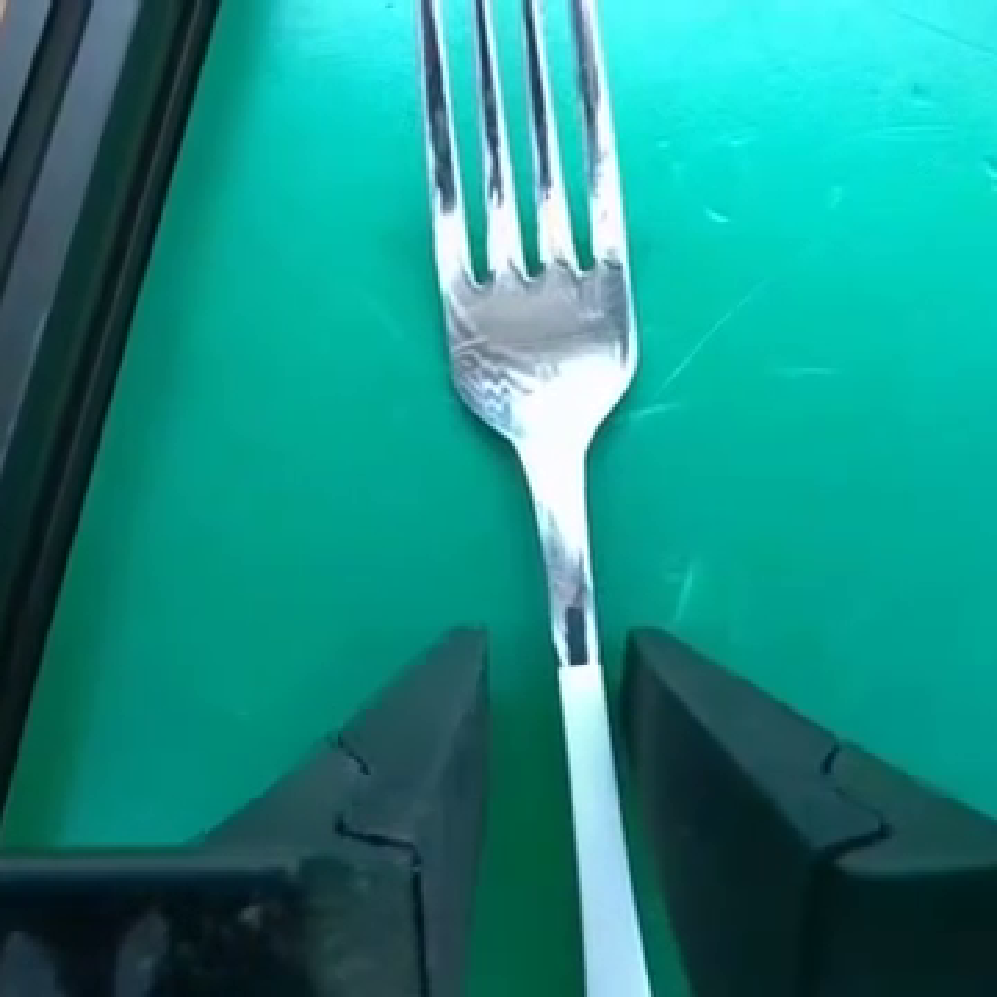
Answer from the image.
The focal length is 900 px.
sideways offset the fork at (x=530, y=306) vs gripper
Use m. left: 0.003 metres
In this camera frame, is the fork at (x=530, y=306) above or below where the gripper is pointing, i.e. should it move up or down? up
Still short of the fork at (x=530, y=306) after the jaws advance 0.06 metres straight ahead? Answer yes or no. no
